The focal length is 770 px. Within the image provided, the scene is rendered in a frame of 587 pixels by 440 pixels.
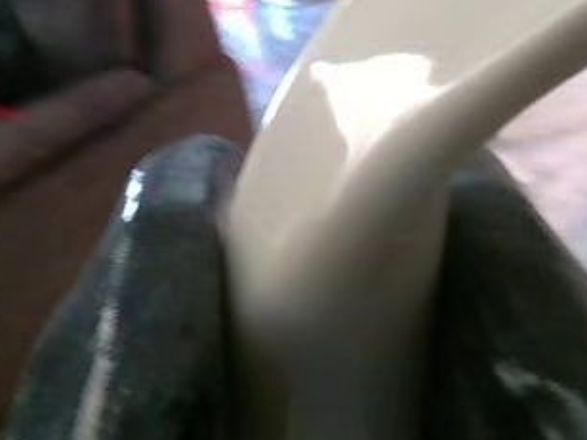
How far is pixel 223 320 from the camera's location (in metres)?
0.067

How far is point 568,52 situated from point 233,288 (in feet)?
0.108

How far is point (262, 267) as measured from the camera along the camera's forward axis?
0.065 m

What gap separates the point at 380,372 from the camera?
0.068 m

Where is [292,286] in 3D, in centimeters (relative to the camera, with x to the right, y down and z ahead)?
(0.0, 0.5, 6.3)

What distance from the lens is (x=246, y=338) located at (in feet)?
0.220

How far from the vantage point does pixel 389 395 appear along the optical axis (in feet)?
0.230

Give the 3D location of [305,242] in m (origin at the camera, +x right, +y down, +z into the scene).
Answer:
(0.001, 0.002, 0.062)

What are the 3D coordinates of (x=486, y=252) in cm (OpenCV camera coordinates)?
(1.6, 0.3, 6.6)

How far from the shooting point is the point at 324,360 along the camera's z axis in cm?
6.6

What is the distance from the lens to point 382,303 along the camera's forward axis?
0.210 ft

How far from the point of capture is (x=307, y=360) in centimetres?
6.6

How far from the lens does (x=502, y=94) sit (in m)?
0.058
